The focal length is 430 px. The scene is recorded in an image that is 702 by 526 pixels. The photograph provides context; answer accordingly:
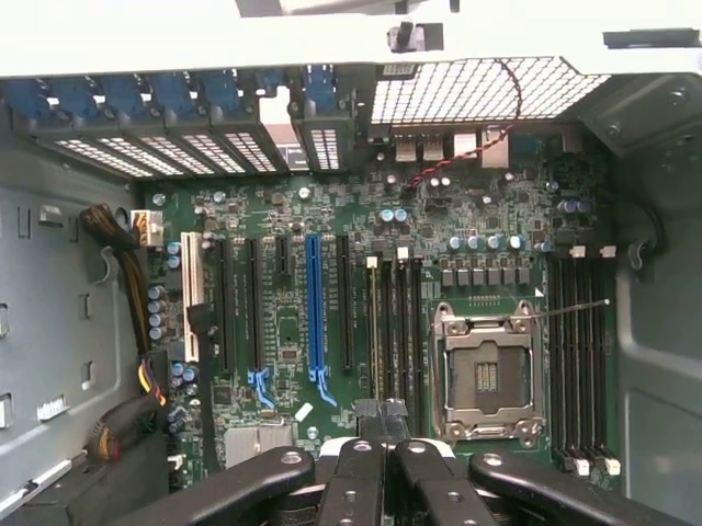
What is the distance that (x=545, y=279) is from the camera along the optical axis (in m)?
0.298

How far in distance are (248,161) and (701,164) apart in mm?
248

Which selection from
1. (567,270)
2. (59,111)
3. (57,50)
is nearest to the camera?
(57,50)

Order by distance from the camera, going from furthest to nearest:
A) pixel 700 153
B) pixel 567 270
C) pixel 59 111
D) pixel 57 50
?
1. pixel 567 270
2. pixel 700 153
3. pixel 59 111
4. pixel 57 50

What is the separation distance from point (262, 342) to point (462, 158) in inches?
7.09

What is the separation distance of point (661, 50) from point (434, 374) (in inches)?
8.37

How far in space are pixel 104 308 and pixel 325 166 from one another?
0.161 metres

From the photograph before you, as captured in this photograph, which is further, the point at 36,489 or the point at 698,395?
the point at 698,395

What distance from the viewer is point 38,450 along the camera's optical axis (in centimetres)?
19.9

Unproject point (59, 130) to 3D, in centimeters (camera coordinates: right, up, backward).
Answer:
(-13.0, 6.2, -19.1)

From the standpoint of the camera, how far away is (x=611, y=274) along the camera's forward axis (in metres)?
0.298

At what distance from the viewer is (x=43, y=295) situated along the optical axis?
207mm

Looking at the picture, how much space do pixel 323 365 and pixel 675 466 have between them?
21.9cm

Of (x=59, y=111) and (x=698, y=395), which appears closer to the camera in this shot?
(x=59, y=111)

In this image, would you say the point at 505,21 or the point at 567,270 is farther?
the point at 567,270

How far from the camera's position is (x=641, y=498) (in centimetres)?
28.2

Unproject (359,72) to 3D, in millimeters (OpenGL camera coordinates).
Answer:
(4, 85, -187)

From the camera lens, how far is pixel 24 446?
0.191 meters

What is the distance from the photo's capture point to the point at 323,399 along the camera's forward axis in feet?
0.979

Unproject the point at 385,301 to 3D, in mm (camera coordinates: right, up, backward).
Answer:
(24, -23, -295)

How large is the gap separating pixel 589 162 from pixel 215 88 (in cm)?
25.3

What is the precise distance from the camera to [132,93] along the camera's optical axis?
175mm

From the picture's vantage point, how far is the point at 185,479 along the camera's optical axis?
29.8 centimetres
